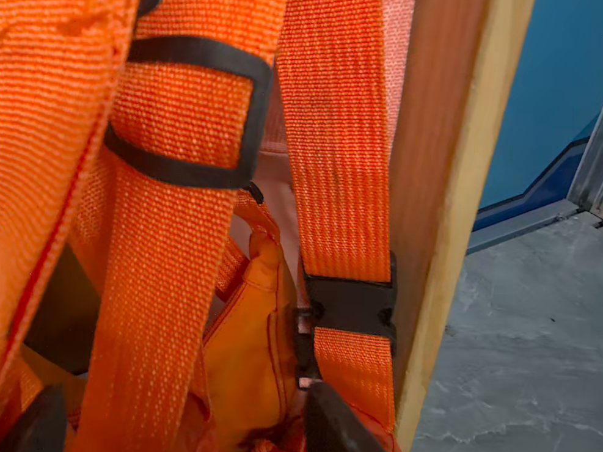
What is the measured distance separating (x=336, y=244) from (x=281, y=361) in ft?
0.357

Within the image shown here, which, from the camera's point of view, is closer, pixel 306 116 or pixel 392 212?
pixel 306 116

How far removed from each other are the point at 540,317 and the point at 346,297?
414 millimetres

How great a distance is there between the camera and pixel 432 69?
158 mm

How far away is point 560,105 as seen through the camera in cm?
61.6

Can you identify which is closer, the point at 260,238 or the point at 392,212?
the point at 392,212

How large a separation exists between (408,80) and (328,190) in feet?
0.163

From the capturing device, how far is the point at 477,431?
0.460 meters

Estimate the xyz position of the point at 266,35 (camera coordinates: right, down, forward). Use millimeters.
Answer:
(-7, -34, 77)

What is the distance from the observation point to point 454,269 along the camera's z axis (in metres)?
0.209

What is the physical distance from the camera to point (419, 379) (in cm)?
25.9

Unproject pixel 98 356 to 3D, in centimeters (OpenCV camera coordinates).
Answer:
(-4.6, 2.8, 9.0)

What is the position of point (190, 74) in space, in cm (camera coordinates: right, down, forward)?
(-2.2, -2.8, 7.6)

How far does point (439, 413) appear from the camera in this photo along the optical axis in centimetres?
46.9

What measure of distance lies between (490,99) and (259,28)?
0.106 meters

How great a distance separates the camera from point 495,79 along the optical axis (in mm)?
152

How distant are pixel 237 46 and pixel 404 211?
13.8cm

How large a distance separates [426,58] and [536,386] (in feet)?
1.410

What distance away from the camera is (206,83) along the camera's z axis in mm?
77

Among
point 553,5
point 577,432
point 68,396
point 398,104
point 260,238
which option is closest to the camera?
point 398,104

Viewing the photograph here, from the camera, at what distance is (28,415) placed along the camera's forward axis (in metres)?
0.074

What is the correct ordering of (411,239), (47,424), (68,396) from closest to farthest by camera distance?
1. (47,424)
2. (411,239)
3. (68,396)

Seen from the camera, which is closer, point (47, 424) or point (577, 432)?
point (47, 424)
